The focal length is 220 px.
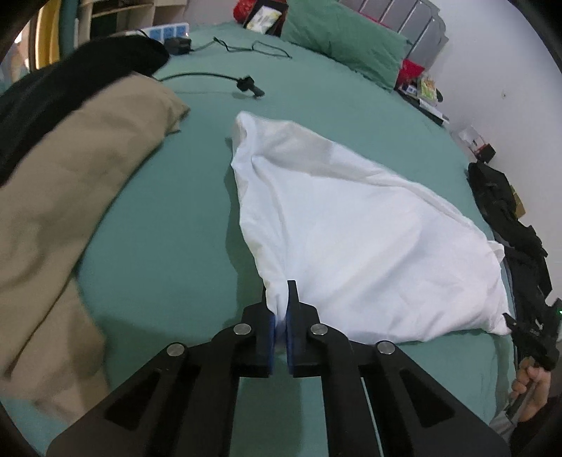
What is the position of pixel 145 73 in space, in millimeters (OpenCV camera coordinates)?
(-131, -155, 142)

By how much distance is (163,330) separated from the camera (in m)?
0.109

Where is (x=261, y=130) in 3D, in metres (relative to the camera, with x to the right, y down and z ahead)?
(-0.018, -0.106, 0.212)

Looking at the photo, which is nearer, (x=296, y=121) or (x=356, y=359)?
(x=356, y=359)

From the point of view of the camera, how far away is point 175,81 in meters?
0.259

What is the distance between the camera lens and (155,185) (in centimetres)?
15.8

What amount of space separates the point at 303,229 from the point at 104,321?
0.162m

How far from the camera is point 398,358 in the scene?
0.182 feet

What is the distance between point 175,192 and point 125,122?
0.075m

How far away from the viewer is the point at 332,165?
0.224 meters

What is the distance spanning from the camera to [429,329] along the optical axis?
15.6 centimetres

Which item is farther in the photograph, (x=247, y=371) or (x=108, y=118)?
(x=108, y=118)

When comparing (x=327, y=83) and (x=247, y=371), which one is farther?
(x=327, y=83)

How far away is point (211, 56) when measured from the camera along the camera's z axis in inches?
14.29

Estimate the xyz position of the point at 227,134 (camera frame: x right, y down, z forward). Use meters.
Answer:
(-0.056, -0.106, 0.219)

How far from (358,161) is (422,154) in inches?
13.48

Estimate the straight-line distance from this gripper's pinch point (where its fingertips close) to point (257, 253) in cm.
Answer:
2.4

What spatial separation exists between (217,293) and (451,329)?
0.798ft

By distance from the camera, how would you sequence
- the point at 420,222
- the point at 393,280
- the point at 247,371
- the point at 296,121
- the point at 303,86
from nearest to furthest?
the point at 247,371, the point at 393,280, the point at 420,222, the point at 296,121, the point at 303,86

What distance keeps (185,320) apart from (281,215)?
10.3 cm

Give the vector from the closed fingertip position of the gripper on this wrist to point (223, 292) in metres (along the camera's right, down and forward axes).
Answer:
(-0.036, 0.006, 0.005)

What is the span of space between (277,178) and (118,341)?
18.2 centimetres

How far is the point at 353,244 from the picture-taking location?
0.581 ft

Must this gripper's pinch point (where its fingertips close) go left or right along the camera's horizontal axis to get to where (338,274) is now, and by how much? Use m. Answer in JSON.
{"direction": "right", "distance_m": 0.046}

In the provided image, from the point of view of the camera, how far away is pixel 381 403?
4.5cm

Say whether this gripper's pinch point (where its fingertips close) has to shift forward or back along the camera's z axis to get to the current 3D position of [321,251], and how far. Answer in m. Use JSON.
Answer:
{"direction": "forward", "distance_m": 0.034}

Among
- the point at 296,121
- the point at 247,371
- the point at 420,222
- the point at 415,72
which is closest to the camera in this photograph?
the point at 247,371
